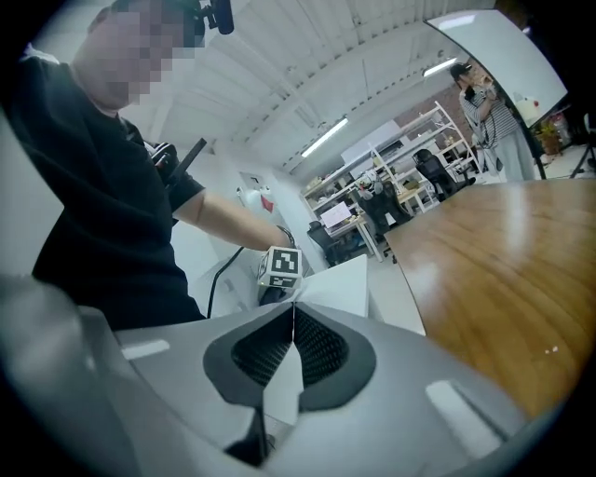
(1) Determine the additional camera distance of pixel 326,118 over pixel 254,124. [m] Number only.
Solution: 0.60
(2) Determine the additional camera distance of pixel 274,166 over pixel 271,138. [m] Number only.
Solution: 0.98
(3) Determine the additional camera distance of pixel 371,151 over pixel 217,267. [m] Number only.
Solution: 2.16
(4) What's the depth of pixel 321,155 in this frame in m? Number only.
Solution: 3.33
